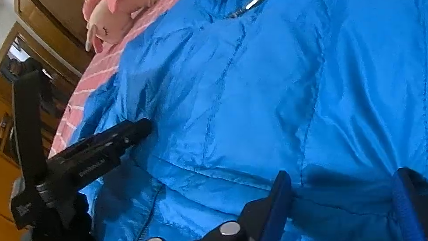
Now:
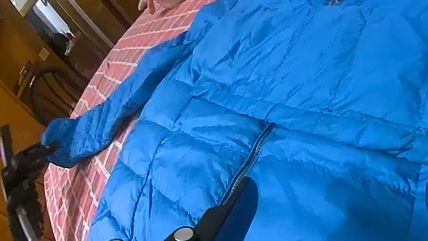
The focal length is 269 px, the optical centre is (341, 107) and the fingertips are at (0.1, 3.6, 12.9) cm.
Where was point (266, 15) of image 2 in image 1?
[158, 47]
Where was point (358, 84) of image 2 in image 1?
[228, 128]
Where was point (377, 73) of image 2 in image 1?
[248, 108]
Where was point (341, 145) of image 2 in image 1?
[211, 212]
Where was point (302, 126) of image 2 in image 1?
[179, 186]
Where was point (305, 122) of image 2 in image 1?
[180, 182]
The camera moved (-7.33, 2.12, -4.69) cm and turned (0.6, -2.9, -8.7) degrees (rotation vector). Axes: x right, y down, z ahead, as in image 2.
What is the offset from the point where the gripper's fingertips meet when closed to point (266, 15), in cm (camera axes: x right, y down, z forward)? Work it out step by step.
Same point in image 1: (158, 47)
Lens distortion: too large to triangulate
Estimated depth ≈ 29.5 cm
Right of the camera ≈ -8.9 cm
Down from the camera ≈ -10.9 cm
From the fingertips = (right, down, depth) - fingertips = (-8.9, -10.9, 29.5) - (0.1, 3.6, 12.9) = (-9.0, -14.5, 16.6) cm
Between the fingers? no
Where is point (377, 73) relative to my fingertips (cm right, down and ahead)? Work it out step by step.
Same point in image 1: (248, 108)
Lens distortion: small
Without the rotation = (248, 108) rotated by (-0.6, 2.9, 8.7) degrees = (264, 98)
Shift in x = 264 - 377 = -113 px
Pixels from centre = 264 - 341 = -77 px
Depth = (focal length · move right - pixels from centre · move ahead) / shift = (269 · (-7.33) - (-77) · (-4.69)) / (-113) = (-1971.77 - 361.13) / (-113) = -2332.9 / (-113) = 20.6 cm
Right of the camera = (x - centre x) · depth / focal length = (377 - 341) · 20.6 / 269 = 2.8 cm
Down from the camera = (y - centre y) · depth / focal length = (73 - 107) · 20.6 / 269 = -2.6 cm
From the fingertips = (right, down, depth) - fingertips = (2.8, -2.6, 20.6) - (0.1, 3.6, 12.9) = (2.7, -6.2, 7.7) cm
Between the fingers? no
